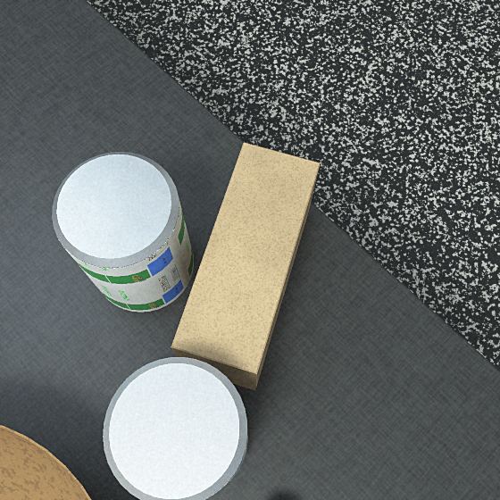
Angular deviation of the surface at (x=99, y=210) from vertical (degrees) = 90 deg
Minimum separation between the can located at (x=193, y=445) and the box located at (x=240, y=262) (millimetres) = 6 mm
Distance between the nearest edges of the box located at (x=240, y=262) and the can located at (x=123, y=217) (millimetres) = 16 mm
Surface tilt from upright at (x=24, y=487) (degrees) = 45 deg
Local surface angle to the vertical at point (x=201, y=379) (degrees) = 90 deg
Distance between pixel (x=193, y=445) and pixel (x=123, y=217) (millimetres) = 132 mm
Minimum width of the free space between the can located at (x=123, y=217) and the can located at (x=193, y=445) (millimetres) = 56 mm
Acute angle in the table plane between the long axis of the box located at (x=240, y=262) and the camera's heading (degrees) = 16 deg
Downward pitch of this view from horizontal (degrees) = 70 deg
